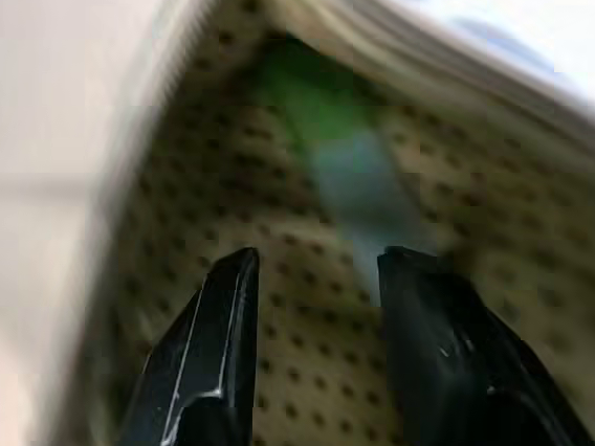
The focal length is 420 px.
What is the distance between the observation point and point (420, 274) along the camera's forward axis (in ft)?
0.252

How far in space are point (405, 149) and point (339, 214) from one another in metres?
0.024

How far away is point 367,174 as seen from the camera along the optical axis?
0.114m

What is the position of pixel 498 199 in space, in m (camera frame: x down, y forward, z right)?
(-0.006, 0.105, 0.050)

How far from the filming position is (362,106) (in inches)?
4.24

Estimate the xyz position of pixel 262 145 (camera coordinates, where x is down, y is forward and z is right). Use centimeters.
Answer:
(-2.2, 11.6, -1.0)

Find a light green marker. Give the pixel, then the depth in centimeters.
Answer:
[345,155], 11.3 centimeters

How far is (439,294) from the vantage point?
0.071 metres

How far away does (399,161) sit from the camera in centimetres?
11.1

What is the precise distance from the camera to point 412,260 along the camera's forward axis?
0.086 meters

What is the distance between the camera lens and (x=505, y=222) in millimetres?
106

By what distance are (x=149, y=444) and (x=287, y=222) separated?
0.073m

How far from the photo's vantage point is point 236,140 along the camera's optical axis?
117 mm
